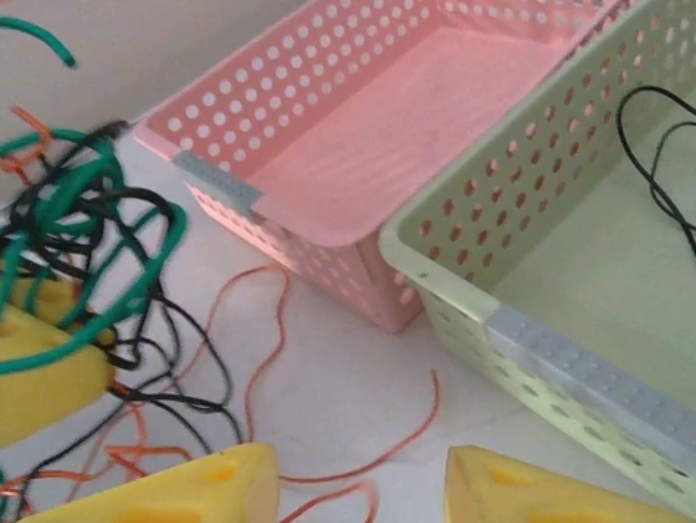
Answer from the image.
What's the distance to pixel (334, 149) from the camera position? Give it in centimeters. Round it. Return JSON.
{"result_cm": 42}
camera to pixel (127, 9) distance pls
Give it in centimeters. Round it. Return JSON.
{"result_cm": 60}
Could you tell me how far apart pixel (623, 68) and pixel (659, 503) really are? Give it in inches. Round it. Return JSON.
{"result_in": 8}
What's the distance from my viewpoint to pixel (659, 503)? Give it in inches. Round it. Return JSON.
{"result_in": 8}
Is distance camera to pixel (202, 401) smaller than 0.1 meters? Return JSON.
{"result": false}
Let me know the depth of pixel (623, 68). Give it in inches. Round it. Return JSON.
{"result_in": 12}
